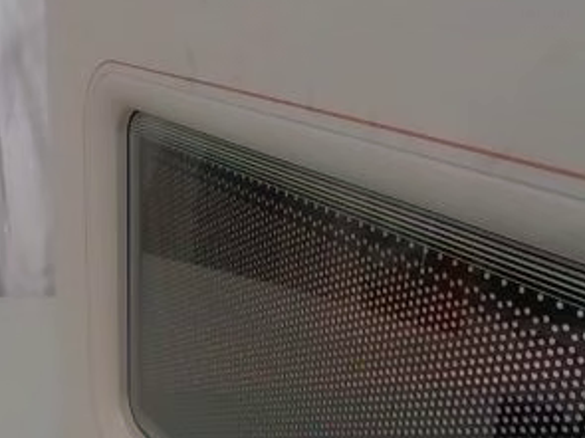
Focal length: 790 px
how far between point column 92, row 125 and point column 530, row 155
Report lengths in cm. 18.6 centimeters
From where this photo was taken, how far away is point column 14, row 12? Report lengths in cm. 62.3 centimeters
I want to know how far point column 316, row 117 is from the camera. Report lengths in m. 0.191 meters
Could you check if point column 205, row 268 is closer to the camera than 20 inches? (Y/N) Y
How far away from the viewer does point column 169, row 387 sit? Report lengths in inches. 11.2 inches
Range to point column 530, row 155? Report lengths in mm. 147 millimeters
